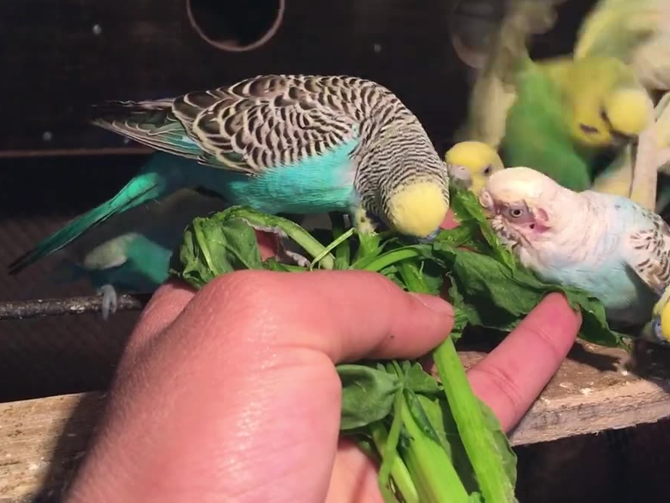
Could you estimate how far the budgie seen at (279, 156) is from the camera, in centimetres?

Approximately 39.2 cm.

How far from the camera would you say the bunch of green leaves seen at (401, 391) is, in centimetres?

Approximately 30.4 cm.

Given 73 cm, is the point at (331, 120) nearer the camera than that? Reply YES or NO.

YES.

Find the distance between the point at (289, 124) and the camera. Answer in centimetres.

Approximately 39.5 cm.

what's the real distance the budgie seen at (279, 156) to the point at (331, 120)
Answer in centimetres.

Approximately 2.6 cm.

